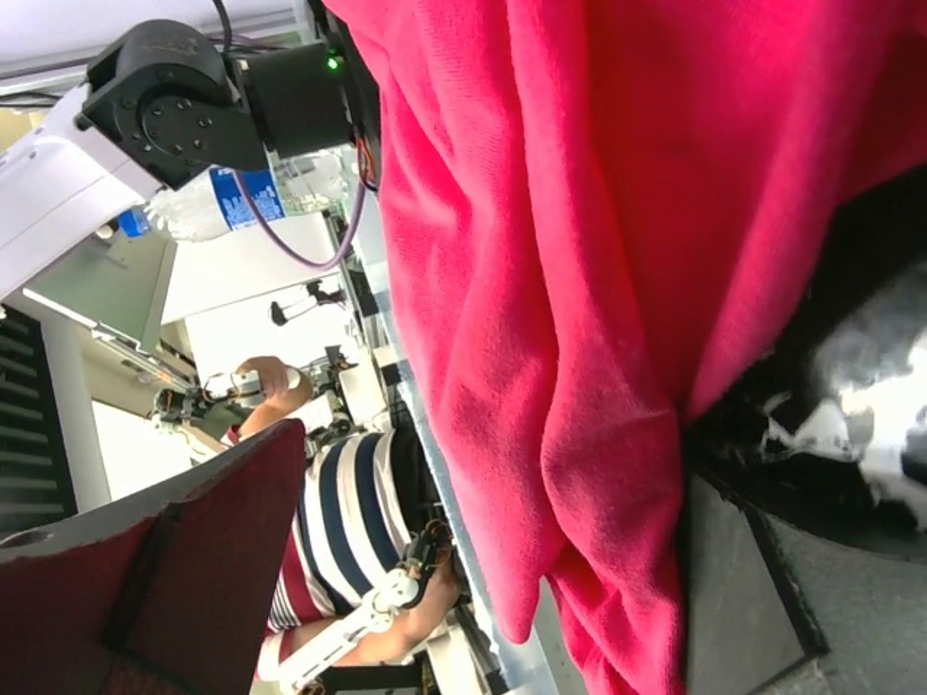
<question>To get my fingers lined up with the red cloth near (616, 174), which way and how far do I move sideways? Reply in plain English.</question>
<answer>To line the gripper up with the red cloth near (616, 174), it needs to move 0.026 m right.</answer>
